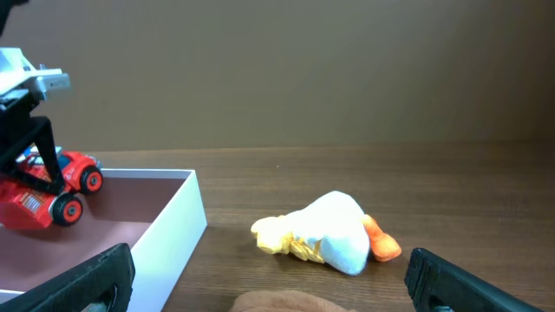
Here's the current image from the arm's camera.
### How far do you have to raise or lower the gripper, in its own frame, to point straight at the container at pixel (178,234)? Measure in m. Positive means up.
-0.148

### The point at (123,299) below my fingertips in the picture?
yes

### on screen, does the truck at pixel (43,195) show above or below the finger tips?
above

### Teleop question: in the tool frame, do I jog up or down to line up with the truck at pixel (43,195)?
down

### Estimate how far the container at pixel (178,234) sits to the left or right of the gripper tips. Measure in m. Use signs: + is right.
-0.113

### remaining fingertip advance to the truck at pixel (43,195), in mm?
162

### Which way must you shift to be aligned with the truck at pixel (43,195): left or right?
left

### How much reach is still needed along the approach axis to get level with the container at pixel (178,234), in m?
0.185

